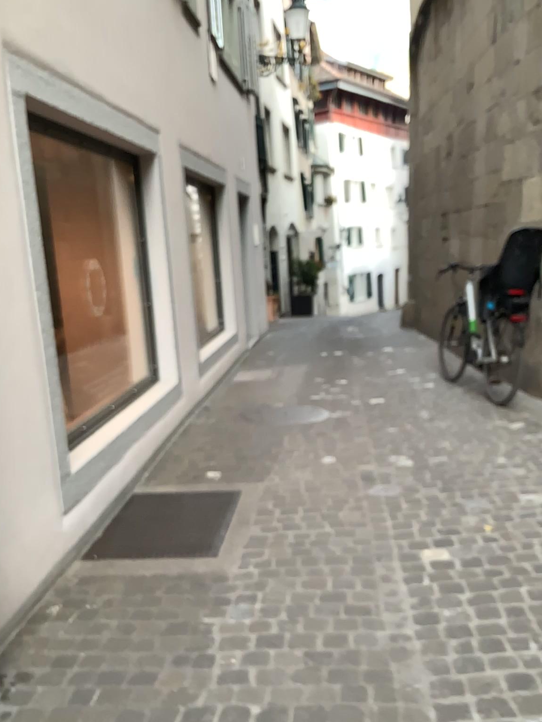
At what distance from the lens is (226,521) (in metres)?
3.87

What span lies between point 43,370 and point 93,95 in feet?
5.97

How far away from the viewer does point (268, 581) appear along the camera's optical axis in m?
3.16

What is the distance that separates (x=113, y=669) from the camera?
2.55 meters

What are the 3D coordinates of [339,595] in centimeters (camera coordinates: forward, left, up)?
(298, -27, -93)

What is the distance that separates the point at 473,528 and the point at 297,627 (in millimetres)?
1136

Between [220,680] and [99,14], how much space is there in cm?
374

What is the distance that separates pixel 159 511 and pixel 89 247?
159cm

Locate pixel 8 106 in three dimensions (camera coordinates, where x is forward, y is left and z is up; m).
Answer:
(3.08, 1.04, 1.01)

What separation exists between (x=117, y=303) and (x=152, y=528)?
5.51 ft

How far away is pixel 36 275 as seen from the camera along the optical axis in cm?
331

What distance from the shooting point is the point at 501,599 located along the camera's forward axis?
281 centimetres

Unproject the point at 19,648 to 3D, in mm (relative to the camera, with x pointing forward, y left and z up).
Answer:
(2719, 909, -1038)

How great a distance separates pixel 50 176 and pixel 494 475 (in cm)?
285

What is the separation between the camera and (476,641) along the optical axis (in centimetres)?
255

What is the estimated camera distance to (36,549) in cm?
308

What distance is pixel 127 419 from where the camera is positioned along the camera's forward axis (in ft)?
15.8

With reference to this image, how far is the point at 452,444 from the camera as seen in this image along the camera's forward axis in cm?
488
